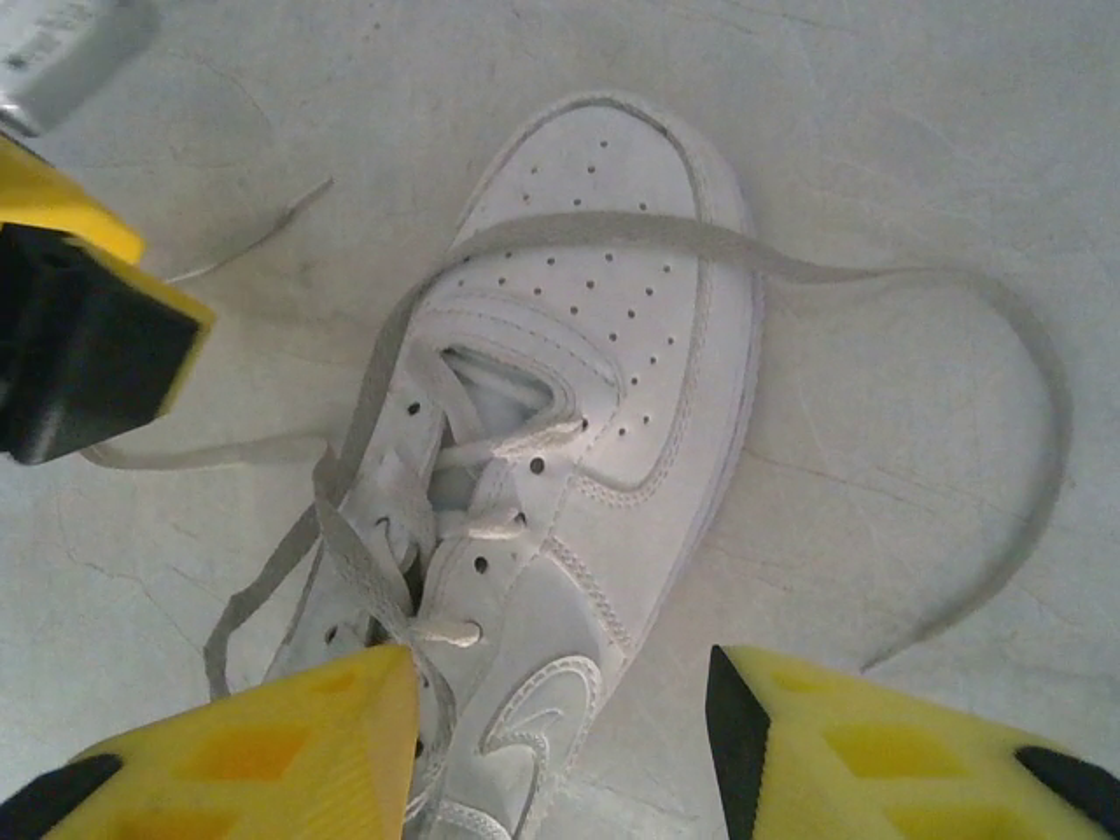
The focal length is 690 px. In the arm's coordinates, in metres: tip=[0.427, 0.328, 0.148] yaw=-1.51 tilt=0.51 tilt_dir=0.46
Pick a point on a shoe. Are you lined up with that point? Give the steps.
Shoe: at (527, 508)
Going straight down, the gripper lands at: (632, 562)
Offset right in the picture ≈ -0.021 m
Offset up in the picture ≈ 0.015 m
Picture right, in the arm's axes = (cos(yaw), sin(yaw)) = (cos(-1.51), sin(-1.51)) = (0.061, -0.998)
Picture up, in the arm's axes = (-sin(yaw), cos(yaw)) = (0.998, 0.061)
Move = offset right * picture right + offset up * picture up = -0.021 * (0.061, -0.998) + 0.015 * (0.998, 0.061) = (0.014, 0.022) m
Target = tip + move = (0.427, 0.328) + (0.014, 0.022) = (0.441, 0.350) m
Length of the move = sqrt(0.014^2 + 0.022^2) = 0.026 m
Lined up (within 0.02 m)? 0.026 >= 0.02, so no
